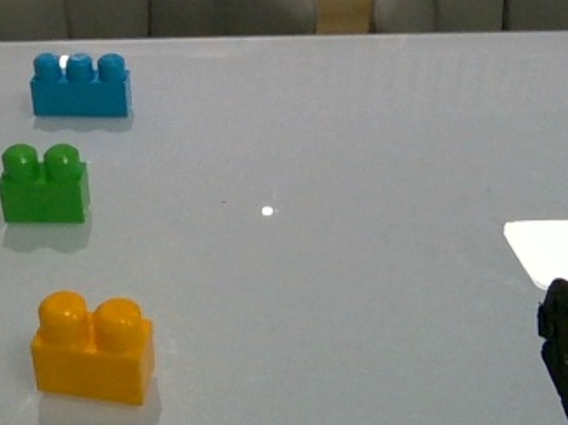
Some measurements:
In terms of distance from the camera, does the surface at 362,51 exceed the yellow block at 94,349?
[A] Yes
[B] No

A

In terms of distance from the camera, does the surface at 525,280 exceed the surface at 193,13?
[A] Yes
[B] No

B

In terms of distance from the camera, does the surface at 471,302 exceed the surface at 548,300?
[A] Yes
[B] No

A

